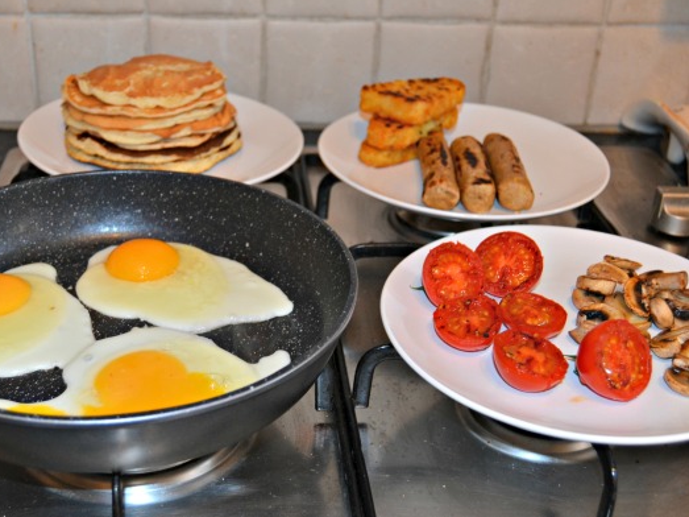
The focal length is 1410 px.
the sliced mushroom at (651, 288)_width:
30 mm
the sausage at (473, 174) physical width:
28 mm
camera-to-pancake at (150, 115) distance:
1150 mm
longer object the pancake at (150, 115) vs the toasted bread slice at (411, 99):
The pancake
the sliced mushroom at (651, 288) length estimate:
47 mm
